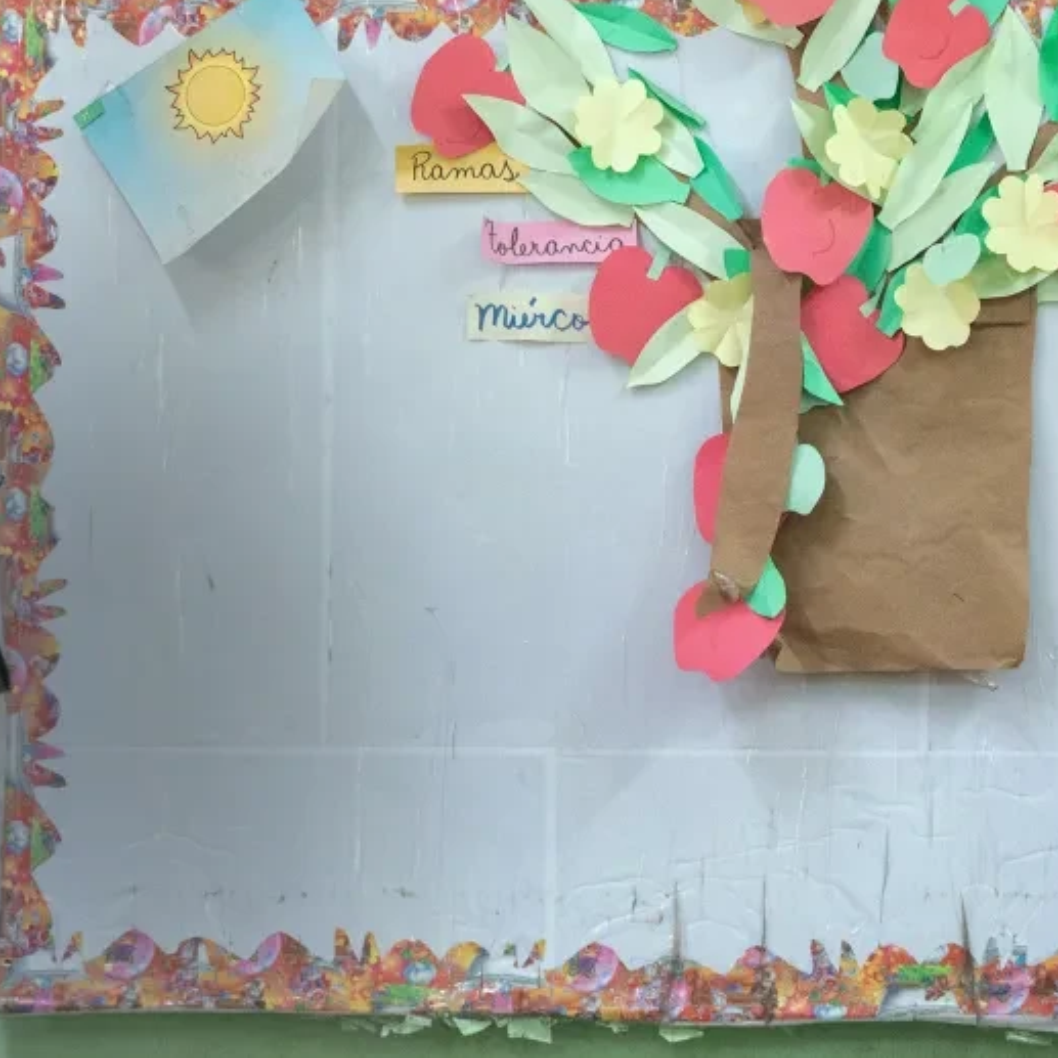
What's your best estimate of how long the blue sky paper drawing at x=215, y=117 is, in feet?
1.0
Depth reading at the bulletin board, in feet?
9.0
